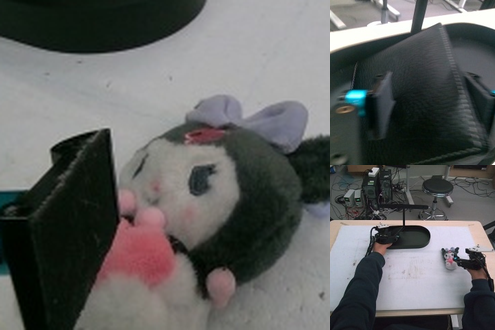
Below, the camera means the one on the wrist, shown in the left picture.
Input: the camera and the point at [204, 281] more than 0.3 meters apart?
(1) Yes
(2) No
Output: 2
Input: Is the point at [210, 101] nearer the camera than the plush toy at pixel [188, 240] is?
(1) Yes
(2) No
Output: 2
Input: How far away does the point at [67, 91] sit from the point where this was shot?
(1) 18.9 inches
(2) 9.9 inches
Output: 2
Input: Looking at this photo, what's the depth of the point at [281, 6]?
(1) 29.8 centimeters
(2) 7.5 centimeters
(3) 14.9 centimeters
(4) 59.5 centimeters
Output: 1
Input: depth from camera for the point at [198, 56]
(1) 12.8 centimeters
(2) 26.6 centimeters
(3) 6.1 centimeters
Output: 2
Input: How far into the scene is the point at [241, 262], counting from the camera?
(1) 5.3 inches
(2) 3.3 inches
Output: 1
